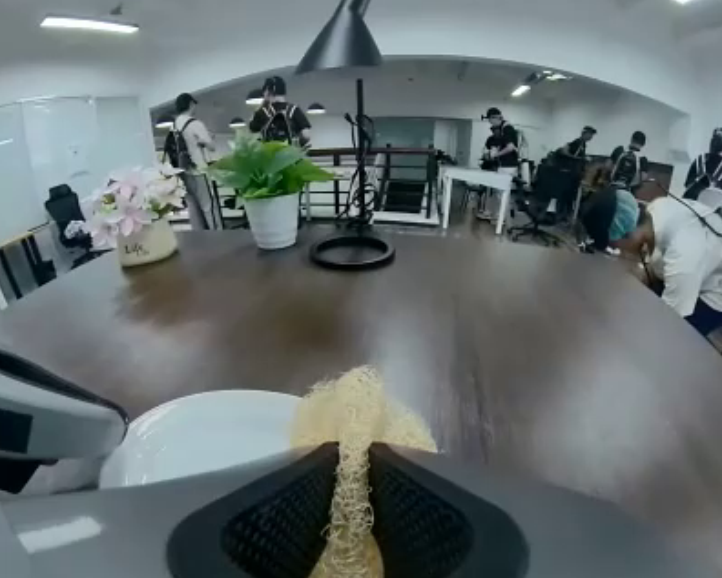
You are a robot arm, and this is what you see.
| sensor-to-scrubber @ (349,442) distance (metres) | 0.10 |
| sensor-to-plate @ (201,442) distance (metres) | 0.14 |
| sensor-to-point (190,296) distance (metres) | 0.33 |
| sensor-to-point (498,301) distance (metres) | 0.31 |
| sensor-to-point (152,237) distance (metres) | 0.45 |
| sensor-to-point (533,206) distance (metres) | 2.78 |
